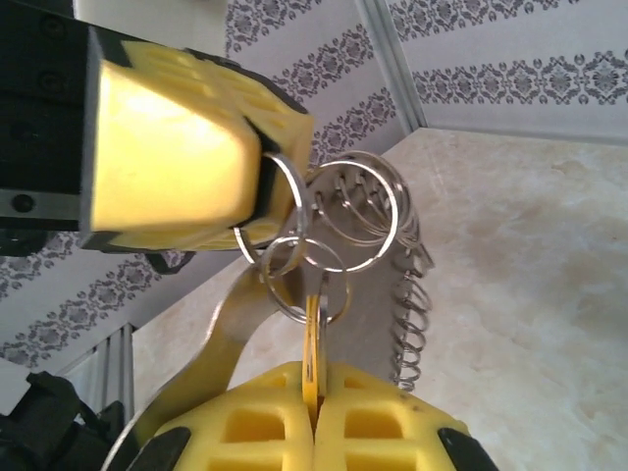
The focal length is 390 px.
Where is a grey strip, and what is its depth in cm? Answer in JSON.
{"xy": [389, 48], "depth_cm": 77.3}
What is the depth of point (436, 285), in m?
0.447
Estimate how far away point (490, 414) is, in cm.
31.0
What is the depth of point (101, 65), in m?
0.075
